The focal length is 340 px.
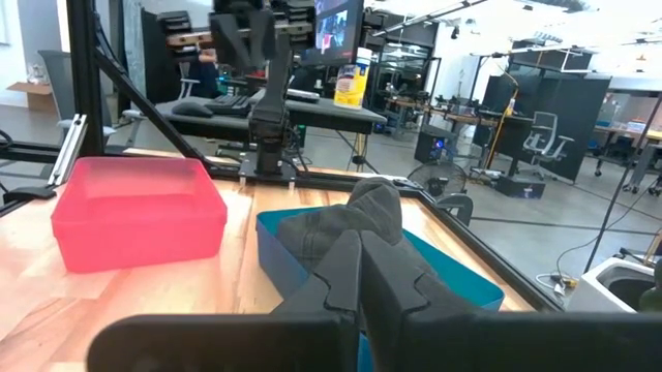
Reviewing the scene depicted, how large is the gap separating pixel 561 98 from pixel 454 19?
1.91m

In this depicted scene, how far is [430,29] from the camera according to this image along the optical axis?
505.5cm

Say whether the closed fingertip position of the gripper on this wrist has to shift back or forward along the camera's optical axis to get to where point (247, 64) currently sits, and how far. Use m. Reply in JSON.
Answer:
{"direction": "forward", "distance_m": 0.275}

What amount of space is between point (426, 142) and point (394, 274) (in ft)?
16.85

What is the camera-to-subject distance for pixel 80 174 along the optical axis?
1.678 ft

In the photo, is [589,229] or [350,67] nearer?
[350,67]

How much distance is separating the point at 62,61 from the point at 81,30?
5.240 feet

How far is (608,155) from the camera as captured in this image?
4754mm

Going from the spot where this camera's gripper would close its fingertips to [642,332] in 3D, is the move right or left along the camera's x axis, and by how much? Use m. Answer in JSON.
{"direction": "right", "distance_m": 0.023}

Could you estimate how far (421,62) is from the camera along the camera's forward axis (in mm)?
5199

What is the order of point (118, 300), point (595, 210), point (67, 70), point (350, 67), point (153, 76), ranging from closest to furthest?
point (118, 300) < point (350, 67) < point (67, 70) < point (595, 210) < point (153, 76)

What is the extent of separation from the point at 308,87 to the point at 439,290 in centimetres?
141.6

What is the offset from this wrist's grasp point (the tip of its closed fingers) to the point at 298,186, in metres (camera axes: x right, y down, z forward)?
(-0.078, -0.021, 0.649)

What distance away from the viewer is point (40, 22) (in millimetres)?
3999

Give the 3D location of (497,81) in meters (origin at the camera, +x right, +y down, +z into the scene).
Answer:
(2.460, -1.556, 4.821)

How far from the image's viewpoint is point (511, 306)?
1.472 ft

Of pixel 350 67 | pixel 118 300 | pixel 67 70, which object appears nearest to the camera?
pixel 118 300

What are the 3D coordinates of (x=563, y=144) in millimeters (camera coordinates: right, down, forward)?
(3306, -614, 4642)

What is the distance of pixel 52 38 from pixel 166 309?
5.38 metres

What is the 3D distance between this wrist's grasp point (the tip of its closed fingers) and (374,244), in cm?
1.9

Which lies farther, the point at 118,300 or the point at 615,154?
the point at 615,154

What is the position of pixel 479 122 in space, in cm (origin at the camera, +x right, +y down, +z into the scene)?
(210.8, -91.2, 462.6)

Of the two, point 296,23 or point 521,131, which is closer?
point 296,23

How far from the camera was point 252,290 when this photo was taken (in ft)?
1.30

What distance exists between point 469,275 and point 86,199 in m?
0.56

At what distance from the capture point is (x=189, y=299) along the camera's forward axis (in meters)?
0.37

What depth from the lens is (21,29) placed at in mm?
3866
